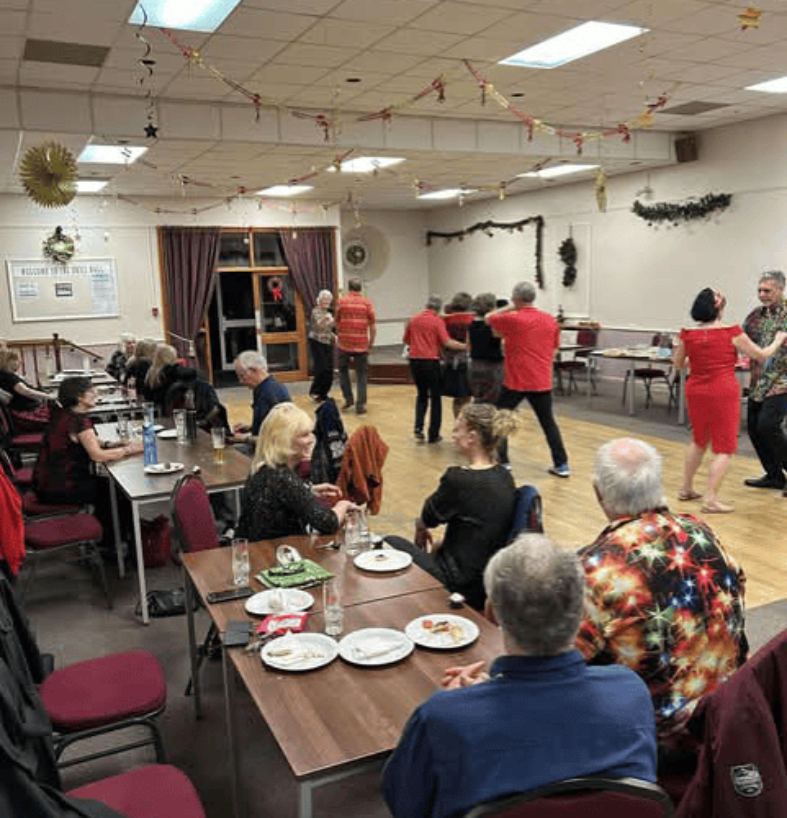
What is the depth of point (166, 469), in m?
4.21
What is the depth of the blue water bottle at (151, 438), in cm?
437.9
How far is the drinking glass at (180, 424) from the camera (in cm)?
512.9
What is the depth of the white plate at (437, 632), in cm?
211.9
